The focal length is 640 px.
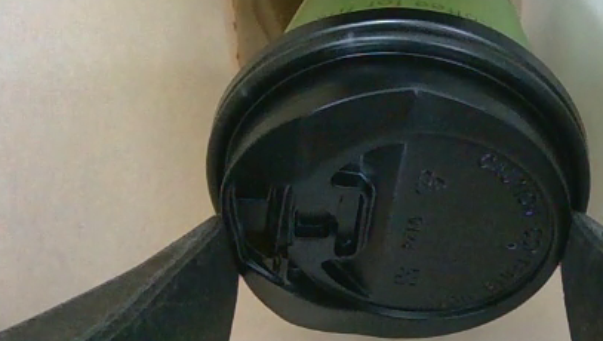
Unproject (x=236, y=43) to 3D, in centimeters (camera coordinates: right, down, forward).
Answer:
(-2.3, -4.8, 24.5)

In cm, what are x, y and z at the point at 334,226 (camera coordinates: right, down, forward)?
(0.7, 1.2, 13.8)

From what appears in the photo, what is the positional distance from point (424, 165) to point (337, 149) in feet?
0.058

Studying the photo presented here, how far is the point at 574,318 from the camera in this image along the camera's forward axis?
12.5 centimetres

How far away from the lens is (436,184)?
128 mm

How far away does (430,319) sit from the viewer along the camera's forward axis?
15.1 centimetres

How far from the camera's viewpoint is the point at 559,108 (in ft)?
0.413

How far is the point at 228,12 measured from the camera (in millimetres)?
242

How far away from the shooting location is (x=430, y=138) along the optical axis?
0.122 metres

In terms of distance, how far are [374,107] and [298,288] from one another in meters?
0.050

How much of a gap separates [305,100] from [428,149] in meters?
0.026

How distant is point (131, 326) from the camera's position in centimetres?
9.1

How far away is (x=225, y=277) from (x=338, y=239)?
2.5 centimetres

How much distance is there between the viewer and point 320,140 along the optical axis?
4.96 inches

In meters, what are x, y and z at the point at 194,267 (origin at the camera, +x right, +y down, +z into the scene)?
(-0.018, 0.017, 0.117)

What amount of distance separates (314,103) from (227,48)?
131 mm

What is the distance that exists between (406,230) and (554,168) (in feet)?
0.112

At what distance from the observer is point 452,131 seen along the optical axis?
0.120 m
